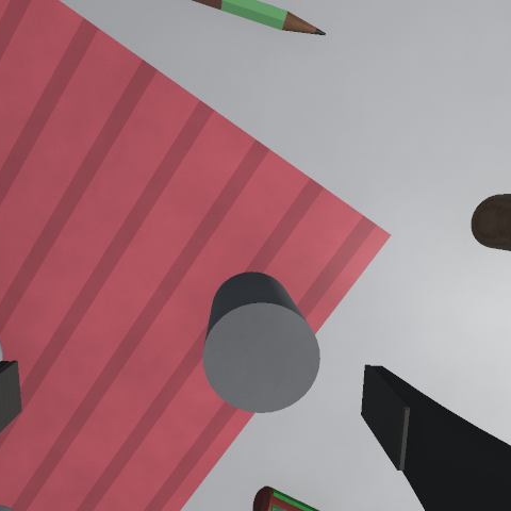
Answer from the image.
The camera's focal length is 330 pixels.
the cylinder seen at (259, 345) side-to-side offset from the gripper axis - 2.4 centimeters to the right
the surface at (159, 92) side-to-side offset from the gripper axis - 2.5 centimeters to the left
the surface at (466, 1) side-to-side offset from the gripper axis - 13.4 centimeters to the right
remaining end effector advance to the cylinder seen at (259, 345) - 3.1 centimeters
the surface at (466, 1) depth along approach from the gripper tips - 9.1 centimeters
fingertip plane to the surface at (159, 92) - 9.3 centimeters
